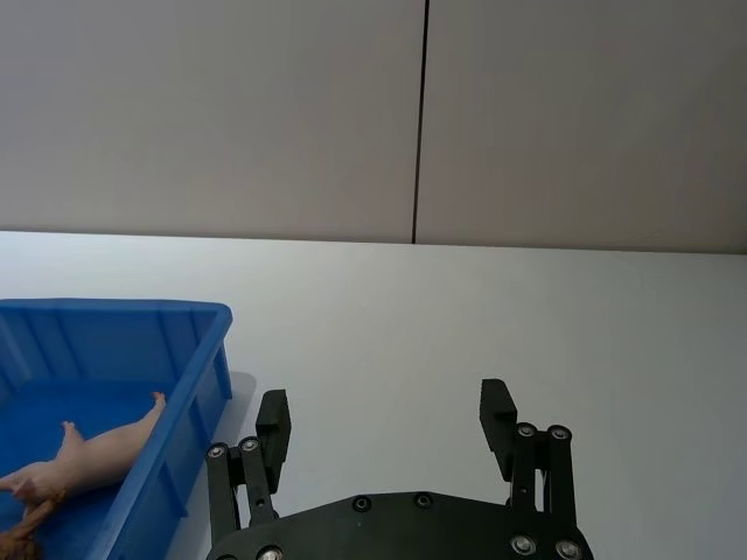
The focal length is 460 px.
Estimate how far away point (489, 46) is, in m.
0.46
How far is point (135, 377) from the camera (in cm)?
35.1
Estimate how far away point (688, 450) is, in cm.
31.0
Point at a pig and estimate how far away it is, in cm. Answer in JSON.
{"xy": [95, 463], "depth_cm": 26.2}
